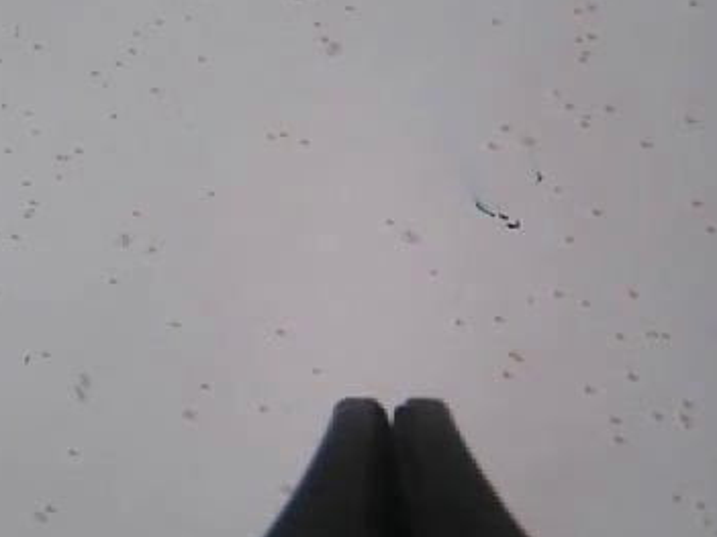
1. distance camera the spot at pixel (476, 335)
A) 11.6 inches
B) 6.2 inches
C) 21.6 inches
A)
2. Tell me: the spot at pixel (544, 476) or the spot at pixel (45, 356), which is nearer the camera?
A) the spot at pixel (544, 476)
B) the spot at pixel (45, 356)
A)
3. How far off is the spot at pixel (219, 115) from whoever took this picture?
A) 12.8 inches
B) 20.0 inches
A)
